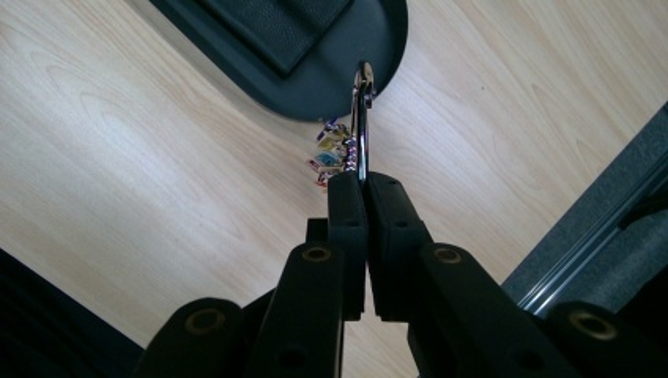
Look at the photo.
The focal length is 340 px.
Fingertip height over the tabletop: 200 millimetres
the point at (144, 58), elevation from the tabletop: 0 millimetres
